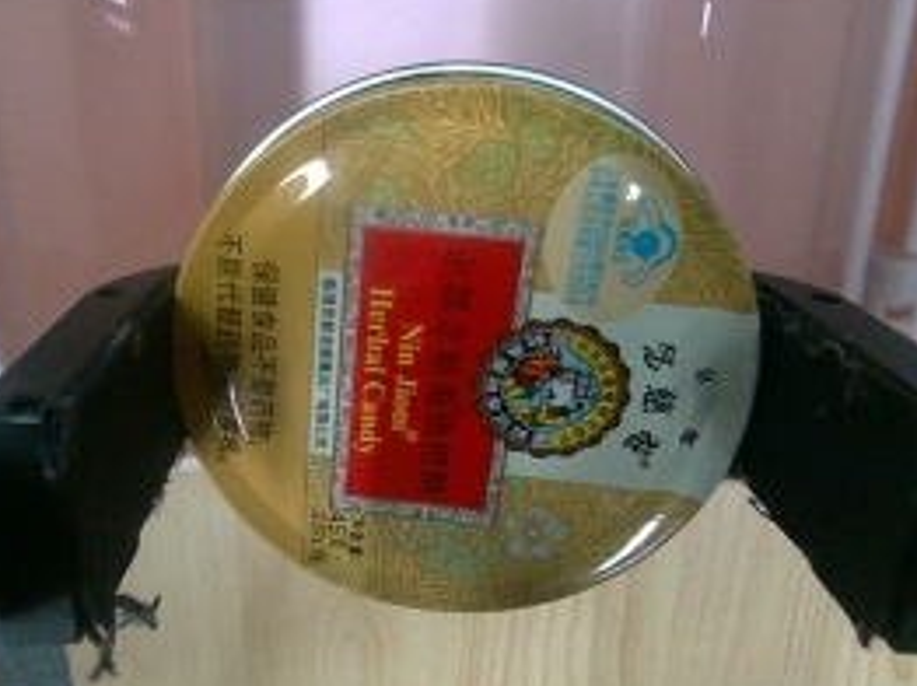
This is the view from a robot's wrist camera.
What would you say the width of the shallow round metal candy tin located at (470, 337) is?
approximately 6.6 centimeters
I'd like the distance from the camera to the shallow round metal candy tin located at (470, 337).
approximately 8.5 centimeters
